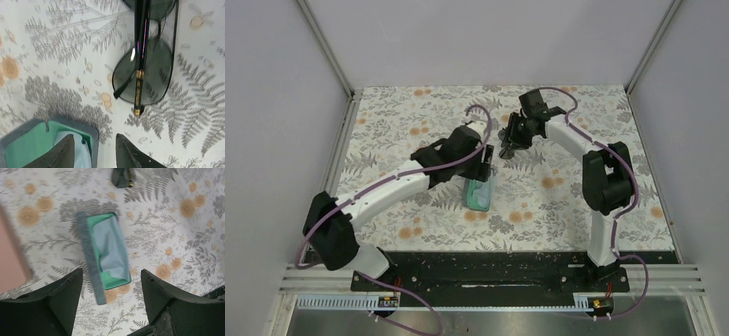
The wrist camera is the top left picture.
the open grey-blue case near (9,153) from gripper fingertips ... 117 mm.
